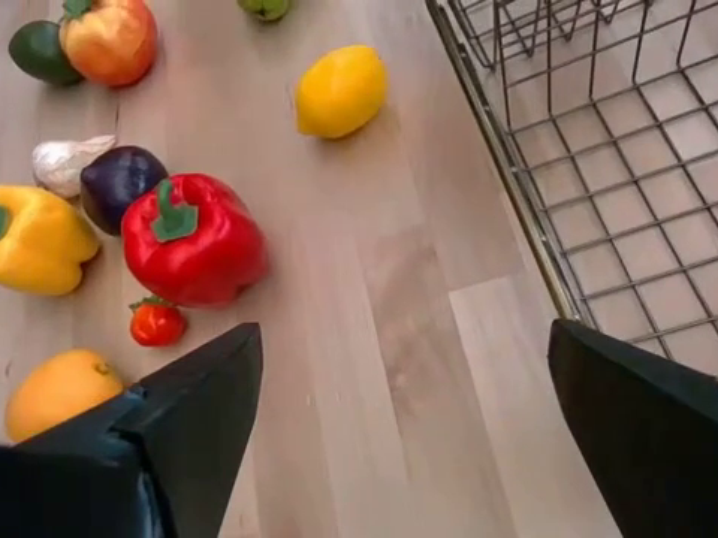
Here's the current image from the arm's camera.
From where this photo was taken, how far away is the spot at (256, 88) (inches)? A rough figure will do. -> 16
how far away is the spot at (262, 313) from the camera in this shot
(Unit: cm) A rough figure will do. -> 33
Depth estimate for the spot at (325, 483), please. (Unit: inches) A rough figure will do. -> 11
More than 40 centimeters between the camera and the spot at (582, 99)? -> No.
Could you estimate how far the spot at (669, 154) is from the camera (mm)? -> 281
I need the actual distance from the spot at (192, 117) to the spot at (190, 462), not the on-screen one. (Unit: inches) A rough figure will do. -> 15
